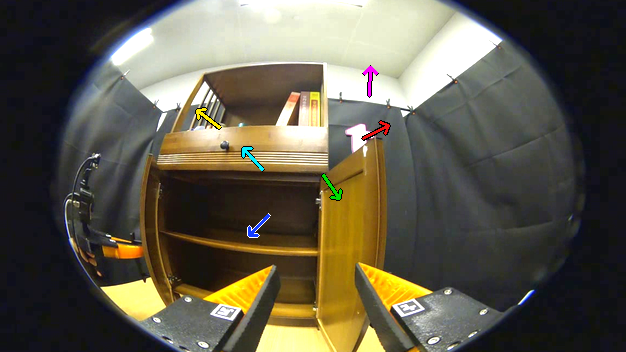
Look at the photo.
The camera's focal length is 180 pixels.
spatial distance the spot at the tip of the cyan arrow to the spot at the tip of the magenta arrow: 2791 mm
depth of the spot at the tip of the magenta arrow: 2185 mm
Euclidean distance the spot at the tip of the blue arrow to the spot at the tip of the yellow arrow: 697 mm
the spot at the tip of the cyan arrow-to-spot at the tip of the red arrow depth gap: 697 mm
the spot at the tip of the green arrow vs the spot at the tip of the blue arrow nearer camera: The spot at the tip of the green arrow
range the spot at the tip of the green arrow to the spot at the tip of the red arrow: 1093 mm
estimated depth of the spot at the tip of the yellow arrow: 644 mm
